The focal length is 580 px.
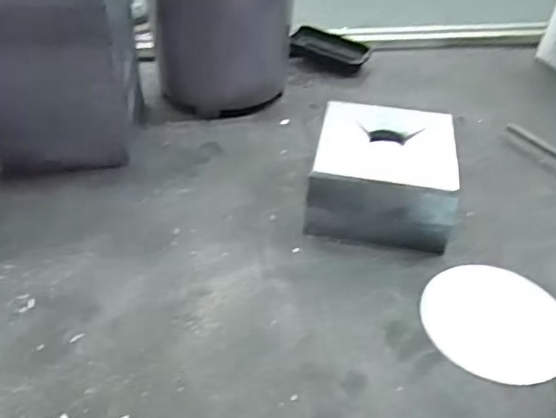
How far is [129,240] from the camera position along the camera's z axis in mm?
521

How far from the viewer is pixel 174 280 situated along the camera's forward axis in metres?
0.486

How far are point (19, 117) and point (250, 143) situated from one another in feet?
0.781

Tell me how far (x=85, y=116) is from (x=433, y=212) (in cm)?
34.5

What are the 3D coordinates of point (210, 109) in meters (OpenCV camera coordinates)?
(-0.080, -0.118, 0.683)

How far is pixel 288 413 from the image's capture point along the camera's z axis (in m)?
0.396

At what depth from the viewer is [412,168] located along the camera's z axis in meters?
0.507

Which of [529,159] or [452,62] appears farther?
[452,62]

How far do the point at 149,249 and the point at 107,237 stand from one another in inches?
1.66

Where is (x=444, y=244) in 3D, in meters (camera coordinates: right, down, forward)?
(0.149, 0.032, 0.518)

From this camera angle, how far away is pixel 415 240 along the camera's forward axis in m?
0.526

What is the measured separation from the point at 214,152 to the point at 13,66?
212 mm

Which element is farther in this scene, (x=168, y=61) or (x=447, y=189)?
(x=168, y=61)

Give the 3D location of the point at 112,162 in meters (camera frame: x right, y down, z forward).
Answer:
(-0.172, -0.048, 0.598)

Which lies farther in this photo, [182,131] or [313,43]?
[313,43]

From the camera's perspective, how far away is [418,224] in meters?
0.514

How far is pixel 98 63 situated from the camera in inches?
21.14

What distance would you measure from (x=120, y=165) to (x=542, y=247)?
0.427 metres

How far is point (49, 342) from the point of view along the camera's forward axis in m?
0.434

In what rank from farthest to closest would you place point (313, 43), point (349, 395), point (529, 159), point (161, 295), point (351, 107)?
point (313, 43)
point (529, 159)
point (351, 107)
point (161, 295)
point (349, 395)

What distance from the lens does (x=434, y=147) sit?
53.2 centimetres

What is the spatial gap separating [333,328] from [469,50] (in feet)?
1.905

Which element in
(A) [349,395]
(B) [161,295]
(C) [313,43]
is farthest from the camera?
(C) [313,43]
